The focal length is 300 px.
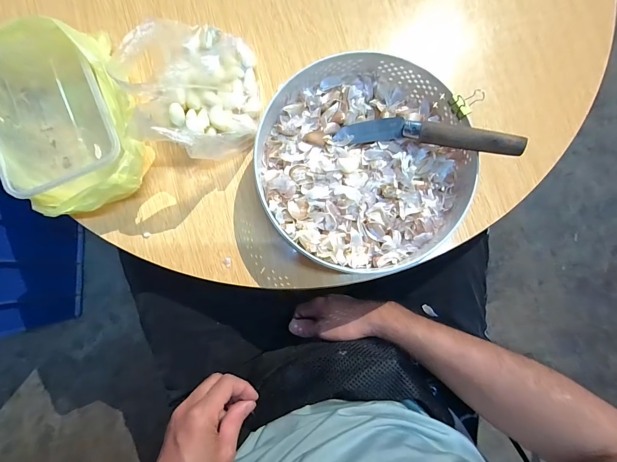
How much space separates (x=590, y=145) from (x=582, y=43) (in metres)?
0.800

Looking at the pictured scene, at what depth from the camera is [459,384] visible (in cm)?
32.9

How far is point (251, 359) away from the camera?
439 millimetres

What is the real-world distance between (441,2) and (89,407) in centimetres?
117.2

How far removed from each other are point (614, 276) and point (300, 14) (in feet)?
3.859

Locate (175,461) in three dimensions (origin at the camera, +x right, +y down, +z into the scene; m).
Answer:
(-0.124, 0.215, 0.283)

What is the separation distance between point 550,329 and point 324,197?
3.152 ft

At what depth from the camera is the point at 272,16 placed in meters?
0.400

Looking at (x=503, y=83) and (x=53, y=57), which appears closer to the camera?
(x=53, y=57)

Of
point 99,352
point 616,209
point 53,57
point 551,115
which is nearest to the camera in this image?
point 53,57

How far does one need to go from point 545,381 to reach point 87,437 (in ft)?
3.485

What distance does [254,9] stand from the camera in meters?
0.400

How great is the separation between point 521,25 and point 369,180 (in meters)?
0.315

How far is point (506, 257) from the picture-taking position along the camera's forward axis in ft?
2.952

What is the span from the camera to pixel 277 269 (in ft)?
1.213

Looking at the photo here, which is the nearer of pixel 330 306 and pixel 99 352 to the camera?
pixel 330 306

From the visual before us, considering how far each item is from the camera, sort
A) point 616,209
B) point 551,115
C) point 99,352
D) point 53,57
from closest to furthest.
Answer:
point 53,57, point 551,115, point 99,352, point 616,209

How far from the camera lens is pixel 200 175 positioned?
14.94 inches

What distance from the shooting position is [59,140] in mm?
382

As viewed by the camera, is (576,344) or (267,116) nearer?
(267,116)

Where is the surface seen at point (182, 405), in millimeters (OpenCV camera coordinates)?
(-131, 181, 315)

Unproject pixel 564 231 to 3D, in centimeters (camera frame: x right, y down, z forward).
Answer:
(78.4, 0.2, 92.9)

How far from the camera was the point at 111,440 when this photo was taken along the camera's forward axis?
0.820 meters
